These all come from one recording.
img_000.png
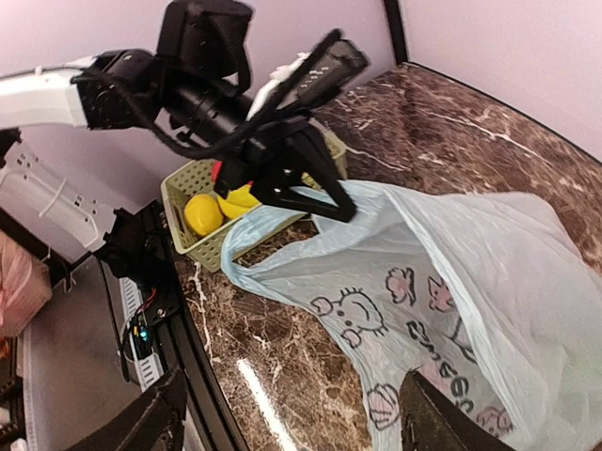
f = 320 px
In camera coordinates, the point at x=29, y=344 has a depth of fifty-six centimetres.
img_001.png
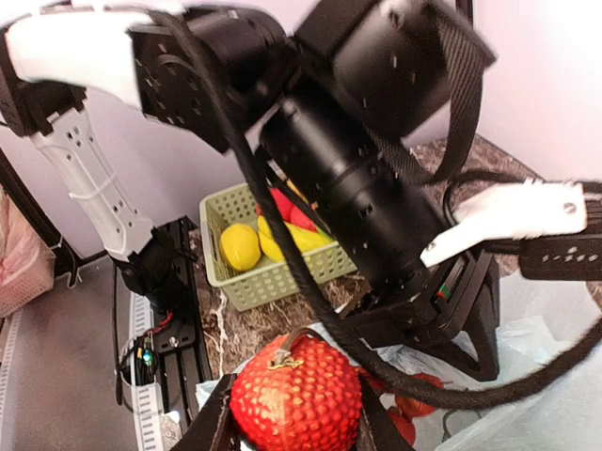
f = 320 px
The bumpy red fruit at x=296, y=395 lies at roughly six centimetres from the camera.
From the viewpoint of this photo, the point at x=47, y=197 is fifty-two centimetres away.
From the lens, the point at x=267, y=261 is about fifty-one centimetres away.
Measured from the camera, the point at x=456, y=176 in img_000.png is forty-seven centimetres away.
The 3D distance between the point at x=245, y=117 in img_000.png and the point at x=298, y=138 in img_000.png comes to five centimetres.
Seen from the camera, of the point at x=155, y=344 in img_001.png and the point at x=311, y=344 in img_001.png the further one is the point at x=155, y=344 in img_001.png.
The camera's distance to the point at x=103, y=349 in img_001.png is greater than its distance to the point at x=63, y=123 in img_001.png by eighteen centimetres.
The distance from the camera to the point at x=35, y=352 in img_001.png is forty-six centimetres.
